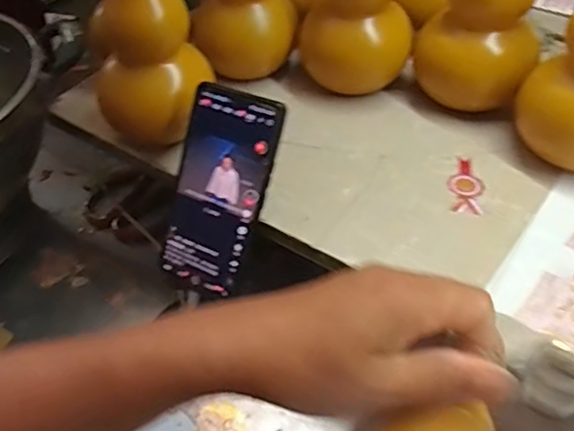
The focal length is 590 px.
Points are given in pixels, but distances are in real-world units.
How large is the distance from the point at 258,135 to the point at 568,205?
0.237 metres

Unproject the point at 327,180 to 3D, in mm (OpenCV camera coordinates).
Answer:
(32, -29, 486)

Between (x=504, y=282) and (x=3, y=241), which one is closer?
(x=504, y=282)

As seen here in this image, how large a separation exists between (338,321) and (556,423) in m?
0.180

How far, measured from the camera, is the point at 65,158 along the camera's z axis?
699 mm

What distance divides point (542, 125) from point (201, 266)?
0.288m

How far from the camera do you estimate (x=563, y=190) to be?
0.478m

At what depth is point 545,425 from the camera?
363 mm

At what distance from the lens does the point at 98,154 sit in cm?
70.9

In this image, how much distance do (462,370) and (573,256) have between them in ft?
0.702

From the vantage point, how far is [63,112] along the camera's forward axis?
541mm

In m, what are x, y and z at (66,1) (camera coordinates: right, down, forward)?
(-0.359, -0.349, 0.916)

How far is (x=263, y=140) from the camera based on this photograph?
433 millimetres

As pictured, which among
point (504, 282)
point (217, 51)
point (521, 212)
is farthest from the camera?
point (217, 51)

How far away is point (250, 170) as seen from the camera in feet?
1.455

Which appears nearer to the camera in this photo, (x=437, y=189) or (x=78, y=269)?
(x=437, y=189)

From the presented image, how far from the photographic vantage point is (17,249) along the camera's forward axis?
0.576 meters

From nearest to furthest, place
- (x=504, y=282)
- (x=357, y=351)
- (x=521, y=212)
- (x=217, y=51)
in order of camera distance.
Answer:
1. (x=357, y=351)
2. (x=504, y=282)
3. (x=521, y=212)
4. (x=217, y=51)

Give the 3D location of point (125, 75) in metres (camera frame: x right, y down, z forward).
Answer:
(-0.135, -0.117, 0.477)

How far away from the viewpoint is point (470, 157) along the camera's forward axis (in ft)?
1.672

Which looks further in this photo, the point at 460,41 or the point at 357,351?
the point at 460,41

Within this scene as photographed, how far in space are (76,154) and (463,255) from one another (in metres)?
0.475

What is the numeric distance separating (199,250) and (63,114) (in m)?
0.202
